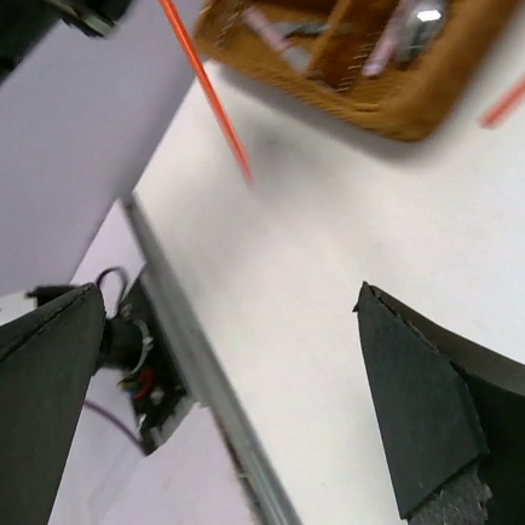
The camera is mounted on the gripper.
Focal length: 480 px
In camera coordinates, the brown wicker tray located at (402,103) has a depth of 328 mm.
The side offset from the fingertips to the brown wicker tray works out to 110 mm right.
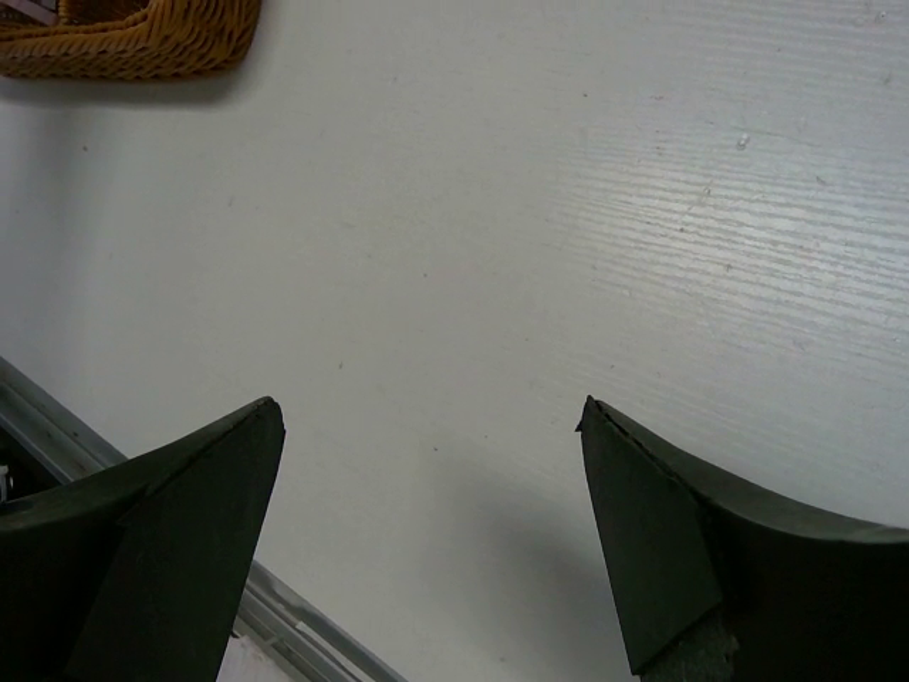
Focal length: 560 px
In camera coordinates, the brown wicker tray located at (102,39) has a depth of 331 mm.
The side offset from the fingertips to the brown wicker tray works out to 207 mm left.
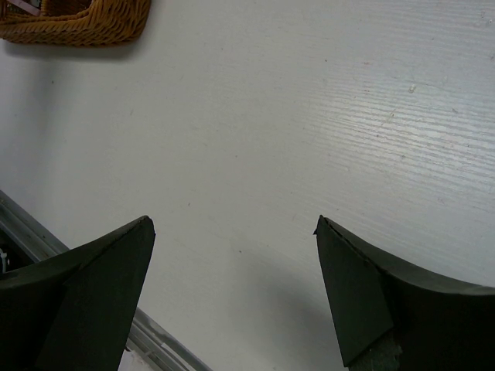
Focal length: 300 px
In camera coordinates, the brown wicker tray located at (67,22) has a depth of 330 mm.
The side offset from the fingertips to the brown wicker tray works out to 194 mm left.
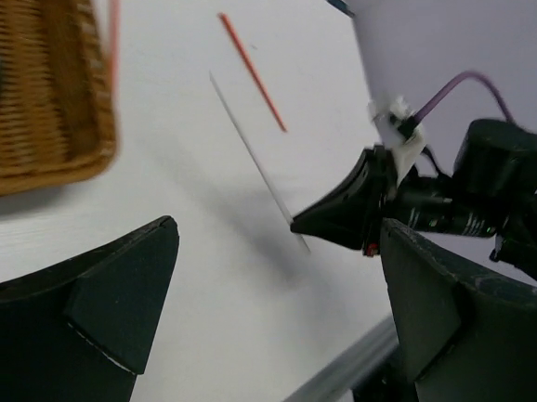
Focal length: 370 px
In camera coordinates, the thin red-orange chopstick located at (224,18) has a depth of 507 mm.
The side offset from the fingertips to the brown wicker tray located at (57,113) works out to 190 mm left.
